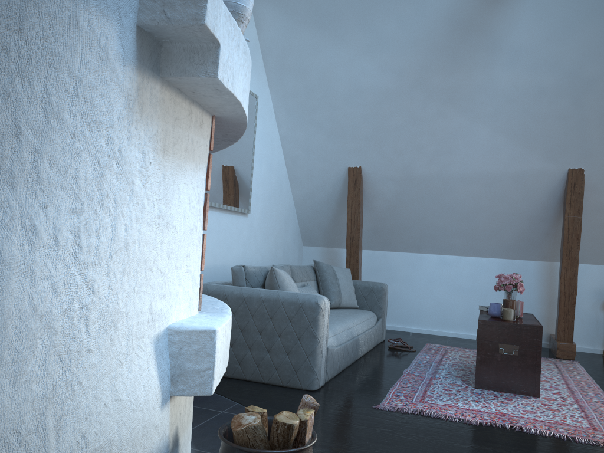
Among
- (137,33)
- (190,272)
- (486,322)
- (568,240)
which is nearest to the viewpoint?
(137,33)

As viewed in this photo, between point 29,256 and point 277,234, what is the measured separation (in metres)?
4.92

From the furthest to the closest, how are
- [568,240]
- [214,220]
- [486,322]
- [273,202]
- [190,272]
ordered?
[273,202], [568,240], [214,220], [486,322], [190,272]

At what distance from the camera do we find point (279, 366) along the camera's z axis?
3.42 meters

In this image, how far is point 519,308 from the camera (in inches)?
158

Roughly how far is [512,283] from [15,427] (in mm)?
3980

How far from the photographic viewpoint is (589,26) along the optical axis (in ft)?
14.2

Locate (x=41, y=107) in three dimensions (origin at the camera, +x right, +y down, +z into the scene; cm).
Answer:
(-56, -26, 112)

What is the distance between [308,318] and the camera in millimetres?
3386

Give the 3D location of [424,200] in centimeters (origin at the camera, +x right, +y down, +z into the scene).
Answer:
(137, -29, 584)

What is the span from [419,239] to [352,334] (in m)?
2.22

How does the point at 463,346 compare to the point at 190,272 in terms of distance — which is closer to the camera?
the point at 190,272

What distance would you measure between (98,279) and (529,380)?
129 inches

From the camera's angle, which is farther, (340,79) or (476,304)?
(476,304)

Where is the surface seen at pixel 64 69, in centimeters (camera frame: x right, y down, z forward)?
(-53, -35, 117)

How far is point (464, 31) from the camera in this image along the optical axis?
15.2 ft

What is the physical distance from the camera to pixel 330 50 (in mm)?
5113

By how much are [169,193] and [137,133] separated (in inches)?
9.2

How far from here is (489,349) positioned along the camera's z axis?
3.72 meters

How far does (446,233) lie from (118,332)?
5174 millimetres

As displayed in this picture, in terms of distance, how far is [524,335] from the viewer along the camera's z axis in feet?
12.0

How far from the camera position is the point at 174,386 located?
157 cm

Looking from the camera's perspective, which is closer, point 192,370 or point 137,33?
point 137,33
